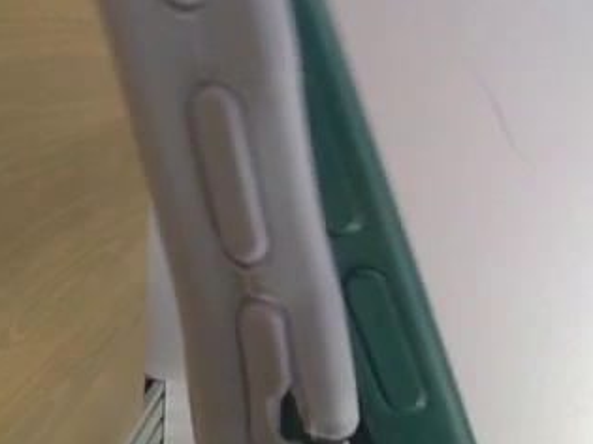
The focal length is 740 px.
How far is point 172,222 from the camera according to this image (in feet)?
0.178

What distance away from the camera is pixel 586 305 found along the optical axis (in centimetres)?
71.3

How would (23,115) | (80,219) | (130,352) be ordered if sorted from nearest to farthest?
1. (23,115)
2. (80,219)
3. (130,352)

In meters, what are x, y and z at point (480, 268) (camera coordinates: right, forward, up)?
(0.175, 0.712, -0.045)

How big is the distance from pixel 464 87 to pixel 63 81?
368 mm

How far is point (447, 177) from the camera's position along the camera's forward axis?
2.283 ft

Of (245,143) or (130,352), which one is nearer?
(245,143)

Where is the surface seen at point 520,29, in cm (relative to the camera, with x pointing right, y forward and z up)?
(19.3, 65.9, 16.6)

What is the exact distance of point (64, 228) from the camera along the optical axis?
0.476m

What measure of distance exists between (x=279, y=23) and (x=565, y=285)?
70.9 cm

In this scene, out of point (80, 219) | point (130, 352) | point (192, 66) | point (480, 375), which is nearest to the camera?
point (192, 66)

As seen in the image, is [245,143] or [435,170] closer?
[245,143]

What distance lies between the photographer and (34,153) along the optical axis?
42.1cm

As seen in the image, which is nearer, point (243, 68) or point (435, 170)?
point (243, 68)

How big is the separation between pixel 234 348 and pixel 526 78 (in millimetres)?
660

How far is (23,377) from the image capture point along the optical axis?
432 mm

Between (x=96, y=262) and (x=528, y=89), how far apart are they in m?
0.402

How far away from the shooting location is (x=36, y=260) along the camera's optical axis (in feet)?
1.434

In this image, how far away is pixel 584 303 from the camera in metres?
0.712

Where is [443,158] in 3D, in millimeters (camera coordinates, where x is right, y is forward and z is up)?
(134, 692, 57)

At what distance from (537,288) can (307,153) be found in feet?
2.296

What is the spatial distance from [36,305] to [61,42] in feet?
0.523

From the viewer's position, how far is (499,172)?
69.0 centimetres
